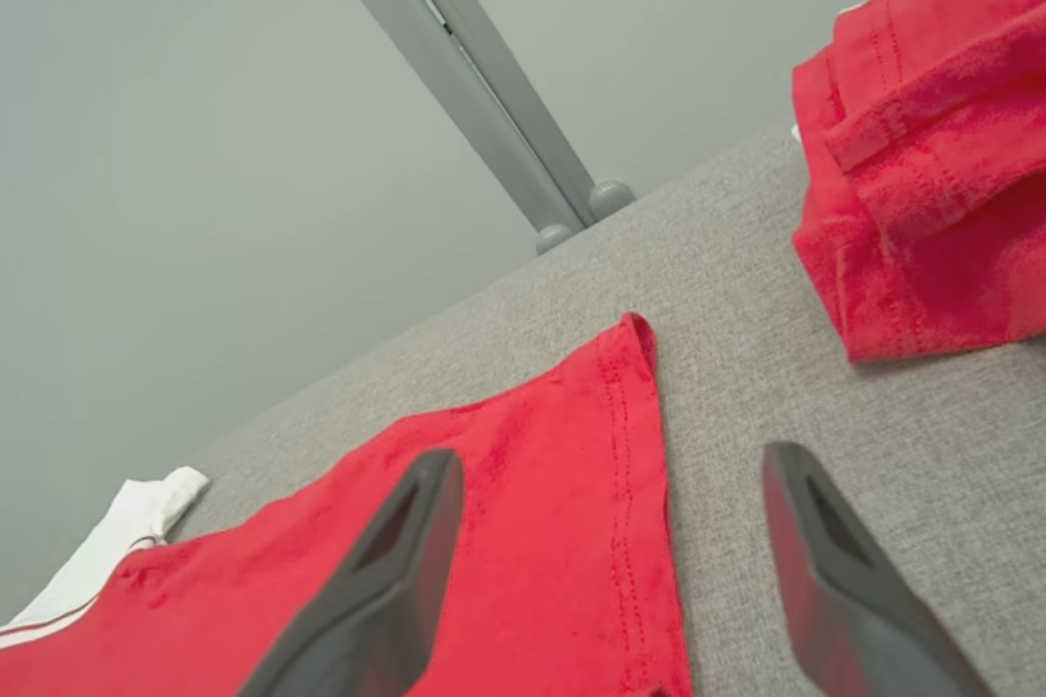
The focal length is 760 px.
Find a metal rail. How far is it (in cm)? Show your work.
Location: (461, 57)
Endpoints: (405, 58), (478, 5)
Span in pixels = sqrt((478 - 405)^2 + (58 - 5)^2) = 90 px
Physical span ≈ 6.9 cm
Depth = focal length * physical span / span in pixels = 760 * 6.9 / 90 = 58.3 cm
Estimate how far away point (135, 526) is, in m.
0.413
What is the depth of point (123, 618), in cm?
33.3
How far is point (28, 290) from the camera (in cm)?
70.5
